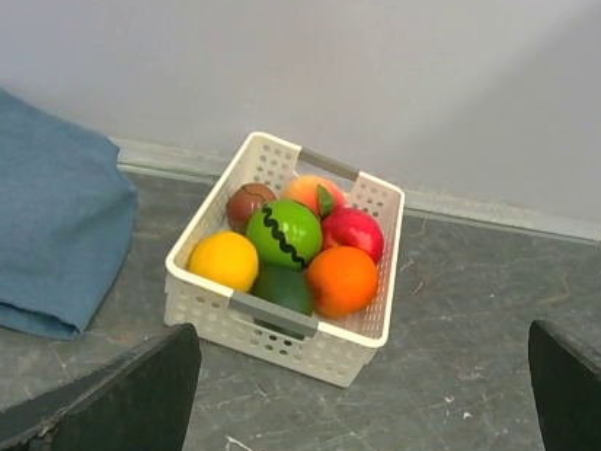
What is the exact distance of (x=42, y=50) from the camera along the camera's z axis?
0.68m

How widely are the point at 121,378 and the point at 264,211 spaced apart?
0.52 m

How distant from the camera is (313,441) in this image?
501 millimetres

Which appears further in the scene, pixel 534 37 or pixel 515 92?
pixel 515 92

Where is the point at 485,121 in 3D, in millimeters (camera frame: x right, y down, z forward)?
(275, -155, 827)

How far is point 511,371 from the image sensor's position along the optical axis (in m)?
0.65

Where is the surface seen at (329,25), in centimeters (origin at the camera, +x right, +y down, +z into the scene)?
(3.7, -24.2, 70.5)

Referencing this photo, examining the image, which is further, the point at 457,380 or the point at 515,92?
the point at 515,92

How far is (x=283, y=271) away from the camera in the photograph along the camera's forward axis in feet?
1.95

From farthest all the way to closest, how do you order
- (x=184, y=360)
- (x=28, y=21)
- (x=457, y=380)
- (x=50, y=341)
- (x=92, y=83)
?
(x=92, y=83), (x=28, y=21), (x=457, y=380), (x=50, y=341), (x=184, y=360)

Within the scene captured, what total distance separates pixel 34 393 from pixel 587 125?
0.82 m

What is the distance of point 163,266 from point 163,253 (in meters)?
0.02

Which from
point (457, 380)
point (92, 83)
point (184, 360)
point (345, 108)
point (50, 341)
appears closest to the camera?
point (184, 360)

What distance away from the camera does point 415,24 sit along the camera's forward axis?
71.8 cm

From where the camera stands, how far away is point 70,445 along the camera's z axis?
8.7cm

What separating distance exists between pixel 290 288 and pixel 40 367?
22.7 centimetres

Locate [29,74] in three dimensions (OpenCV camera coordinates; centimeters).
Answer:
(-30.6, -17.1, 69.8)

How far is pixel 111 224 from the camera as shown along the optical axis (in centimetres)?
61.8

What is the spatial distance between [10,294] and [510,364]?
530mm

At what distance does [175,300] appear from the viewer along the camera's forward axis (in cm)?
53.3

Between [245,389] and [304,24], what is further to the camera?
[304,24]

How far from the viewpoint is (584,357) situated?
0.11 m

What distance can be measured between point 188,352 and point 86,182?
1.675 ft
